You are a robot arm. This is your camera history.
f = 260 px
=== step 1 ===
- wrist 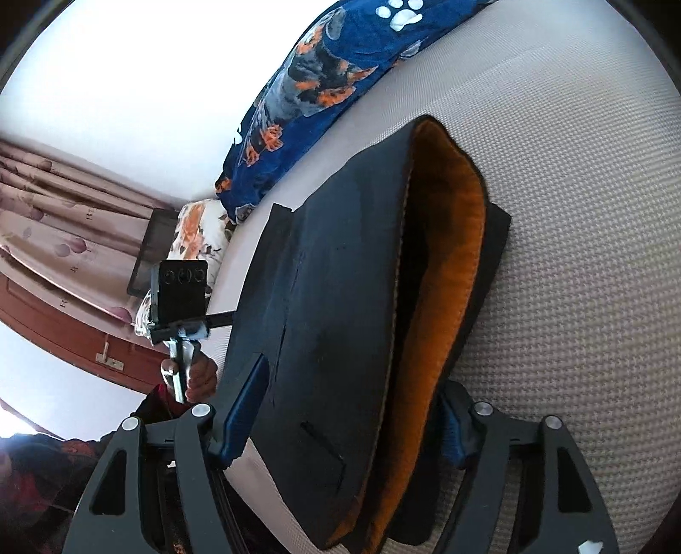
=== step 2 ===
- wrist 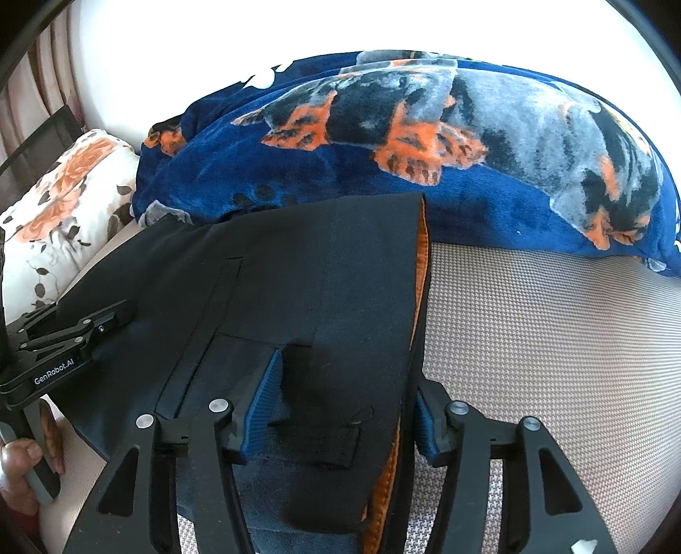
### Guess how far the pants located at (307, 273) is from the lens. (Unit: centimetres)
14.2 cm

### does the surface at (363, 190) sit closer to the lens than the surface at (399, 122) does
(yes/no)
No

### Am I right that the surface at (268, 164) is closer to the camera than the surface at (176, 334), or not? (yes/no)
No

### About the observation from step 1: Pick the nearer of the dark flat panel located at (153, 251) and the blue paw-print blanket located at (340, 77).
The blue paw-print blanket

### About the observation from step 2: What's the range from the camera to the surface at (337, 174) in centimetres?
19.2 cm

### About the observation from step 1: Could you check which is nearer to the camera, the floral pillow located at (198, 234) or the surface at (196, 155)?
The surface at (196, 155)

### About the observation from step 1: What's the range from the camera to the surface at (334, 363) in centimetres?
10.8 cm

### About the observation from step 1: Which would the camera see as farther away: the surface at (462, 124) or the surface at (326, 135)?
The surface at (326, 135)

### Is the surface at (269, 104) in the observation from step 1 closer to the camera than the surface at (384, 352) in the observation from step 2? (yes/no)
No

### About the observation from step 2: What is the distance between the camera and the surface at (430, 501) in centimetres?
8.4 cm

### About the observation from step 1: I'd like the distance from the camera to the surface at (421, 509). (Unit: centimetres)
9.0 cm

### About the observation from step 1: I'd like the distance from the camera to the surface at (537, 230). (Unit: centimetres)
9.8 cm

